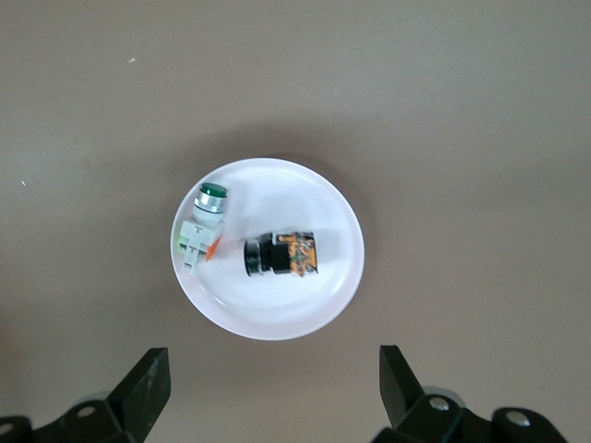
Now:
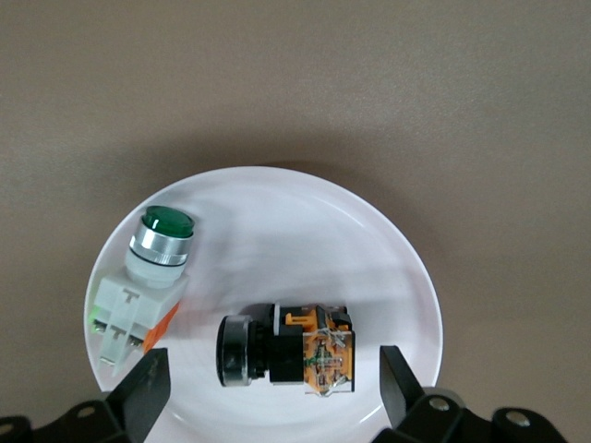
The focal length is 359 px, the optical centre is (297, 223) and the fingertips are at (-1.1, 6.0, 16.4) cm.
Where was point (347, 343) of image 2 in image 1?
[311, 247]
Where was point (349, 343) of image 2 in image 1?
[312, 247]
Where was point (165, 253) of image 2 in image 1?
[215, 206]
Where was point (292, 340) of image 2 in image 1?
[282, 247]
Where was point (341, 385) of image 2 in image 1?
[311, 270]
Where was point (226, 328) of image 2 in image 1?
[248, 245]
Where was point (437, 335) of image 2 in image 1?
[360, 248]
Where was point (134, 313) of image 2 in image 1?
[201, 238]
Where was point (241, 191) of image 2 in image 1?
[250, 172]
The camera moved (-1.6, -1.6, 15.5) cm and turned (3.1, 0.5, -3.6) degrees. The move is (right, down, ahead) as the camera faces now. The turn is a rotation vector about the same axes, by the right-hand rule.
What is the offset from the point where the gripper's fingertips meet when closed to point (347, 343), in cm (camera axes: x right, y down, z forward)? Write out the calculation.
Match in image 1: (311, 247)
Lens distortion: small
With the camera's turn undone = (311, 247) rotated by (-3.1, -0.5, 3.6) degrees = (306, 267)
Disparity in y = 267 - 343 = -76 px
Pixels from centre = 267 - 223 = 44 px
Depth = (focal length * move down - pixels from centre * move ahead) / disparity = (359 * (-1.6) - 44 * 15.5) / (-76) = (-574.4 - 682) / (-76) = -1256.4 / (-76) = 16.5 cm
Right of the camera = (x - centre x) * depth / focal length = (347 - 297) * 16.5 / 359 = 2.3 cm
Down from the camera = (y - centre y) * depth / focal length = (343 - 223) * 16.5 / 359 = 5.5 cm
From the fingertips = (right, down, depth) - fingertips = (2.3, 5.5, 16.5) - (-1.1, 6.0, 16.4) = (3.4, -0.5, 0.1) cm
If I closed now, would that point be between the fingertips? maybe
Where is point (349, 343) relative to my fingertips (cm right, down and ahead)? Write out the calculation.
Match in image 1: (312, 247)
Lens distortion: small
With the camera's turn undone = (312, 247) rotated by (-3.1, -0.5, 3.6) degrees = (307, 267)
Disparity in y = 267 - 343 = -76 px
Pixels from centre = 267 - 223 = 44 px
Depth = (focal length * move down - pixels from centre * move ahead) / disparity = (359 * (-1.6) - 44 * 15.5) / (-76) = (-574.4 - 682) / (-76) = -1256.4 / (-76) = 16.5 cm
Right of the camera = (x - centre x) * depth / focal length = (349 - 297) * 16.5 / 359 = 2.4 cm
Down from the camera = (y - centre y) * depth / focal length = (343 - 223) * 16.5 / 359 = 5.5 cm
From the fingertips = (right, down, depth) - fingertips = (2.4, 5.5, 16.5) - (-1.1, 6.0, 16.4) = (3.5, -0.5, 0.1) cm
If I closed now, would that point be between the fingertips? maybe
